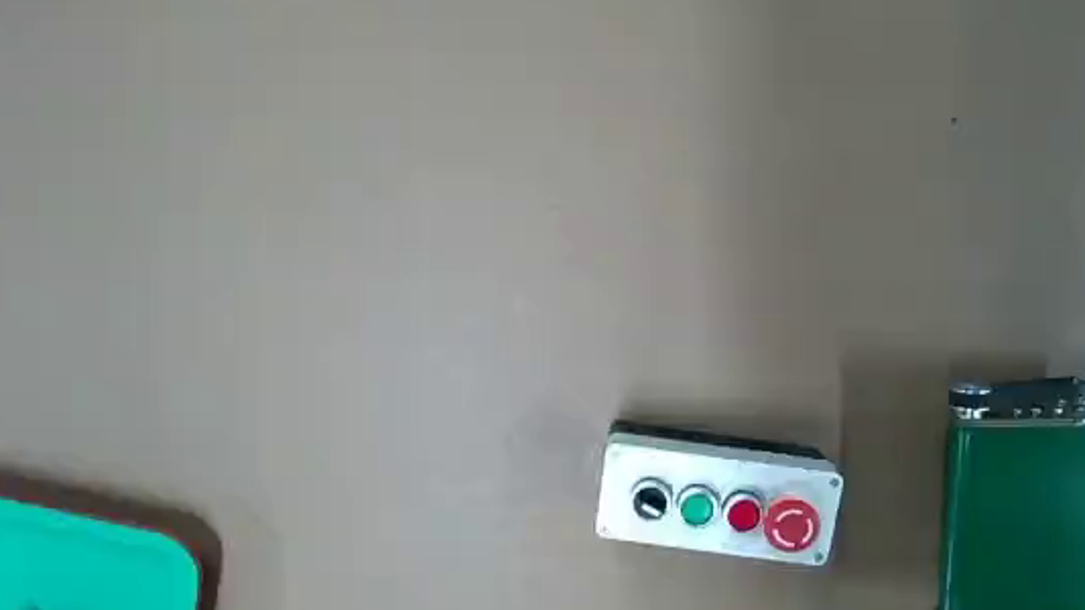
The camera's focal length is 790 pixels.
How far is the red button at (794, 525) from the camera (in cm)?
54.6
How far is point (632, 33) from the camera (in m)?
0.56
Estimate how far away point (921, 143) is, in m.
0.58
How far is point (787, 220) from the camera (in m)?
0.59
